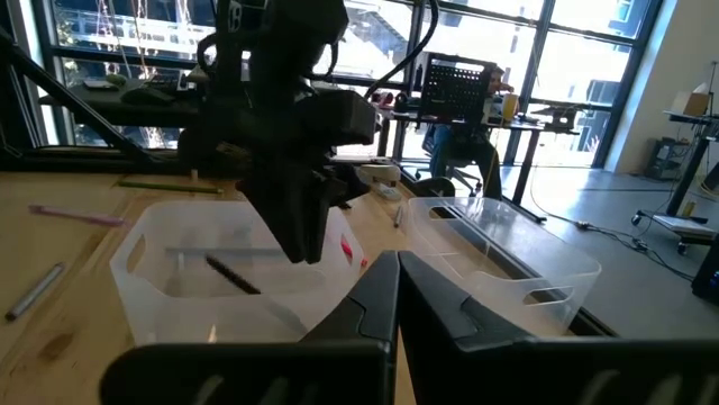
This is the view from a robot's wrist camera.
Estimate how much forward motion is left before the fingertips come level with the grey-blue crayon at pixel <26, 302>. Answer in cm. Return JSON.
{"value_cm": 17.5}
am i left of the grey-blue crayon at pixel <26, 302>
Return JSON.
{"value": false}
